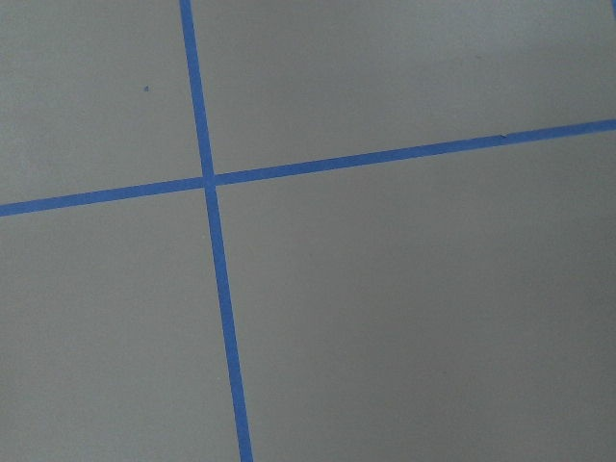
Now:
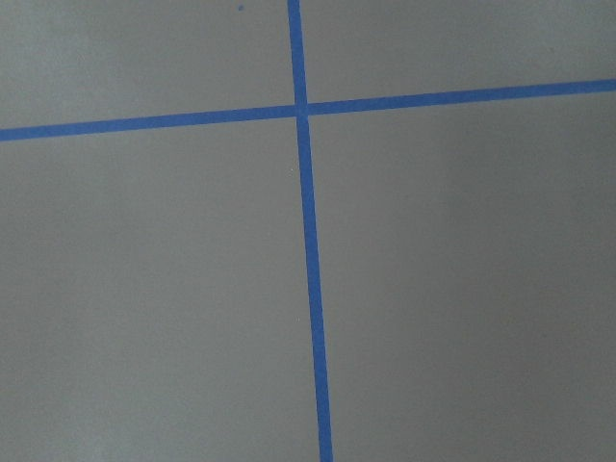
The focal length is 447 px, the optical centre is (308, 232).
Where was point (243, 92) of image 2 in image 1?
[154, 168]
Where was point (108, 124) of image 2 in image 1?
[24, 206]
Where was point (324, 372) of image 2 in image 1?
[245, 427]
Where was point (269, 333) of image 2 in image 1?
[191, 394]
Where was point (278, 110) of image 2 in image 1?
[187, 182]
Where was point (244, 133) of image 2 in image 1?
[157, 206]
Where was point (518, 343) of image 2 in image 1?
[421, 382]
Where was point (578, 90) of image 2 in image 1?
[457, 149]
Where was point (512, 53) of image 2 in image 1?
[397, 119]
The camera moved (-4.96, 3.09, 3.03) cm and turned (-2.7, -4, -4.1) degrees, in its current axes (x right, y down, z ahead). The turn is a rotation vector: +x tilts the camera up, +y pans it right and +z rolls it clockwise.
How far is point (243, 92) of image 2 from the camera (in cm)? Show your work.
Same point in image 1: (154, 168)
Lens distortion: small
With the camera's turn undone = (154, 168) rotated by (2.7, 4, 4.1) degrees = (193, 138)
Shift in x = 193 - 243 = -50 px
Pixels from centre = 193 - 308 = -115 px
Depth = (focal length × move right - pixels from centre × move ahead) / shift = (447 × (-4.96) - (-115) × 3.03) / (-50) = (-2217.12 - (-348.45)) / (-50) = -1868.67 / (-50) = 37.4 cm
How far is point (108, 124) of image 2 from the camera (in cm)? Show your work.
Same point in image 1: (24, 206)
Lens distortion: small
With the camera's turn undone = (24, 206) rotated by (2.7, 4, 4.1) degrees = (68, 168)
Shift in y = 168 - 124 = 44 px
Pixels from centre = 168 - 232 = -64 px
Depth = (focal length × move down - pixels from centre × move ahead) / shift = (447 × 3.09 - (-64) × 3.03) / 44 = (1381.23 - (-193.92)) / 44 = 1575.15 / 44 = 35.8 cm
